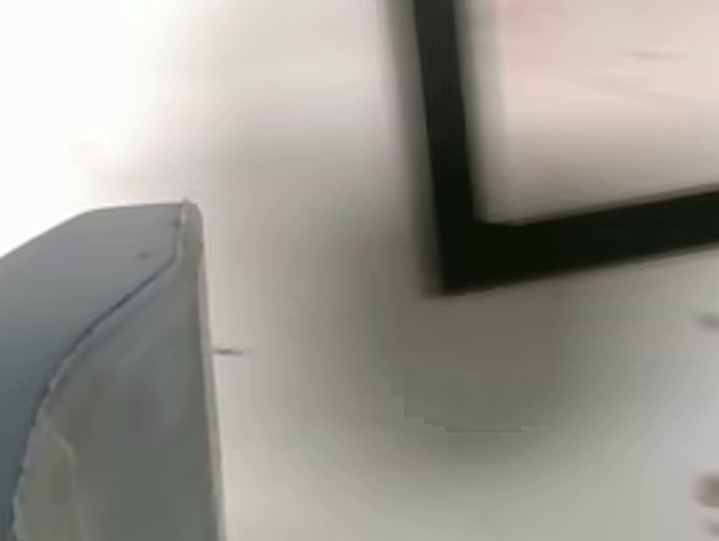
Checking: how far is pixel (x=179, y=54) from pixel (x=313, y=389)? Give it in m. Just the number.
0.097
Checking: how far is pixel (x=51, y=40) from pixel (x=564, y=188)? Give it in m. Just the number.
0.127
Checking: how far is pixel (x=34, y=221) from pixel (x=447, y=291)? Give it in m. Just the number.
0.106
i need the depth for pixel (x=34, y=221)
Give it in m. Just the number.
0.261
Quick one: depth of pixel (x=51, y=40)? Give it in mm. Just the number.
242
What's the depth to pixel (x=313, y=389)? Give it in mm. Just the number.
293
